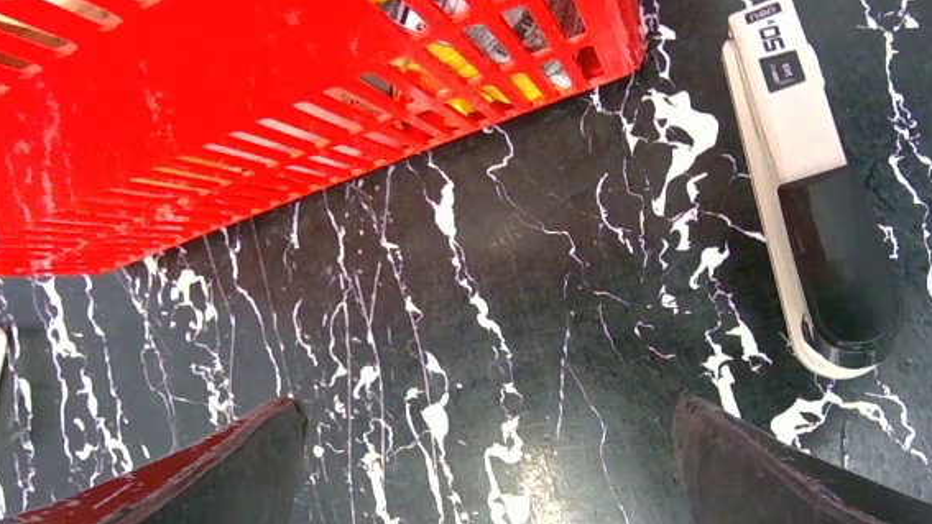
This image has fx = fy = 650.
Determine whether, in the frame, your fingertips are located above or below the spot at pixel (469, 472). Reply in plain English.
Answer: The fingertips appear above the spot at pixel (469, 472) in the frame.
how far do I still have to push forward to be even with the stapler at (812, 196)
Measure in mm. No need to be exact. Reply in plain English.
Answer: 96 millimetres from the fingertips.
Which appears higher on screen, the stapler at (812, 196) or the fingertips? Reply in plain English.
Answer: In the photo, the stapler at (812, 196) appears higher than the fingertips.
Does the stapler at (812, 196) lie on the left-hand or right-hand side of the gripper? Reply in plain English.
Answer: Going by the photo, right.
